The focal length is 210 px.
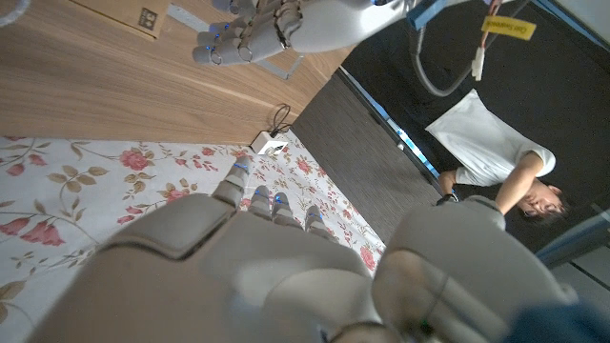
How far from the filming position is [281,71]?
59.9 cm

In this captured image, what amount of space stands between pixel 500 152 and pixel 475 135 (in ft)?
0.595

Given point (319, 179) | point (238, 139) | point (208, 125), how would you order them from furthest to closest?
point (319, 179)
point (238, 139)
point (208, 125)

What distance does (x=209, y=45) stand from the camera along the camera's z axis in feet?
0.722

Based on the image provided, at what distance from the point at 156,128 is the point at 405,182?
72.70 inches

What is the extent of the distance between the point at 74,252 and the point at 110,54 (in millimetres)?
269

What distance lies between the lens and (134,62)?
34.8cm

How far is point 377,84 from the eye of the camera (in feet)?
6.004

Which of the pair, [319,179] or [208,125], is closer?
[208,125]

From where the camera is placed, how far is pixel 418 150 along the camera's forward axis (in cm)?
183.3

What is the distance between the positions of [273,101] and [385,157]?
1496mm

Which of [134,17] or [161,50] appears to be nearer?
[134,17]

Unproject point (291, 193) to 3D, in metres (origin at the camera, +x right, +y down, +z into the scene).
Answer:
(-0.062, 0.048, 0.747)

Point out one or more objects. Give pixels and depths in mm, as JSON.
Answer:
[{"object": "person", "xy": [496, 167], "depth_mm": 1438}]

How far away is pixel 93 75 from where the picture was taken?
1.069 feet

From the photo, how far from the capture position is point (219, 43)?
8.36 inches

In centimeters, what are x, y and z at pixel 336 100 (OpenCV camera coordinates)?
(27.9, -71.6, 209.0)

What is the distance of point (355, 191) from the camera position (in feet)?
6.633
